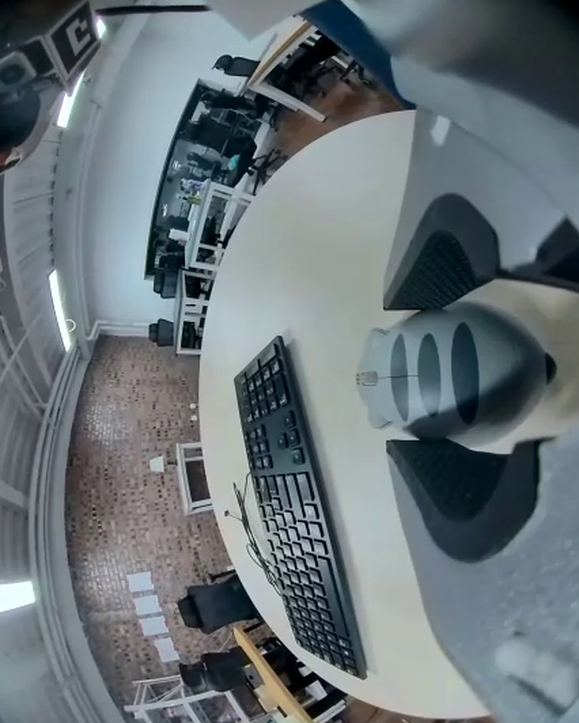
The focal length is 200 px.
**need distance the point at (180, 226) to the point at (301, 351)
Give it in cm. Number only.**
430

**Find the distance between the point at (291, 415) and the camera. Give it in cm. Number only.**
20

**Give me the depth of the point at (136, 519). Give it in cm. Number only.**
175

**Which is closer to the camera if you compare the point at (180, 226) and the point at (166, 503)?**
point at (166, 503)

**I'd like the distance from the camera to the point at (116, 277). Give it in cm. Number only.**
306

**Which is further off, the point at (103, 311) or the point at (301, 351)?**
point at (103, 311)

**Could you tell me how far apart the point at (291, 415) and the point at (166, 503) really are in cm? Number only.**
306

